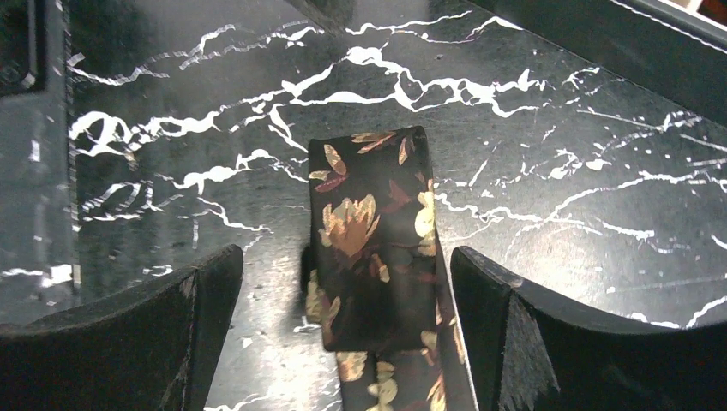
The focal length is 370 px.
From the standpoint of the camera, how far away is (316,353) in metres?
0.202

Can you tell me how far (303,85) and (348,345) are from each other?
15.0 centimetres

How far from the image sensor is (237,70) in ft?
0.740

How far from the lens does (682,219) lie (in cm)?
20.2

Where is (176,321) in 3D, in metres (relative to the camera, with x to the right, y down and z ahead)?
(-0.049, 0.029, 0.097)

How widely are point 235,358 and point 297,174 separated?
10.8cm

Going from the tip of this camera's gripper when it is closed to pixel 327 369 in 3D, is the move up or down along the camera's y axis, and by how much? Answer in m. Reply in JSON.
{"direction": "down", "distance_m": 0.069}

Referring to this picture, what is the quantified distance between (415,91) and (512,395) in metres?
0.172

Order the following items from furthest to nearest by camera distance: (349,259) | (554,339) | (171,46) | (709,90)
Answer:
(171,46) → (709,90) → (349,259) → (554,339)

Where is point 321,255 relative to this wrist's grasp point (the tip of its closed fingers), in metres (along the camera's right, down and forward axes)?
(-0.010, 0.002, 0.005)

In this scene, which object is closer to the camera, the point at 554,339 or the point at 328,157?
the point at 554,339

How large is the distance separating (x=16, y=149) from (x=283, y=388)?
0.724 ft

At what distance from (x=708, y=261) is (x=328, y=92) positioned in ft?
0.755

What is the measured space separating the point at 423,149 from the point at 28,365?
0.143m

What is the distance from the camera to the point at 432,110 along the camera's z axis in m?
0.216

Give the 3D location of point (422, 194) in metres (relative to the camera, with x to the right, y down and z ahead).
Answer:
(0.024, -0.006, 0.157)

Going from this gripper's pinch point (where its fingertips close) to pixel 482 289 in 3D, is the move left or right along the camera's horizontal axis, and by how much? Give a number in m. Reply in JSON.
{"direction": "right", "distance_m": 0.043}

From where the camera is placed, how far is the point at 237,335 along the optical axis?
0.674ft

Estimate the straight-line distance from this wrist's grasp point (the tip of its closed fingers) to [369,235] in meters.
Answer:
0.013

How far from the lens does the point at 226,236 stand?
213 millimetres

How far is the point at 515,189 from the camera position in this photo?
208 millimetres

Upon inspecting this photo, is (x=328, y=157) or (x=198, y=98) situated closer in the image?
(x=328, y=157)

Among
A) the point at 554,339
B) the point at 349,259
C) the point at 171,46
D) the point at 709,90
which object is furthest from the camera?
the point at 171,46

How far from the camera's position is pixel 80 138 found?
0.225 m

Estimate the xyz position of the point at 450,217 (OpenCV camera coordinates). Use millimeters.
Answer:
(48, 4, 208)

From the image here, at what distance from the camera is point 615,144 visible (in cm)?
20.9

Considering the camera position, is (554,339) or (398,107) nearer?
(554,339)
